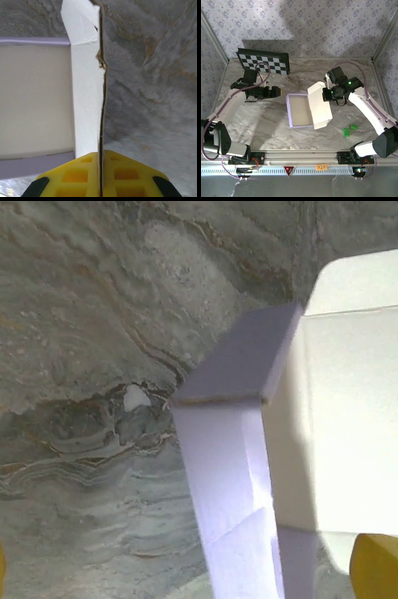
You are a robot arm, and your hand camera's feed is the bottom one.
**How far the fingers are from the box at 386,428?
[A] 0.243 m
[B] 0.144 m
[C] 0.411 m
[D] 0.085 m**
A

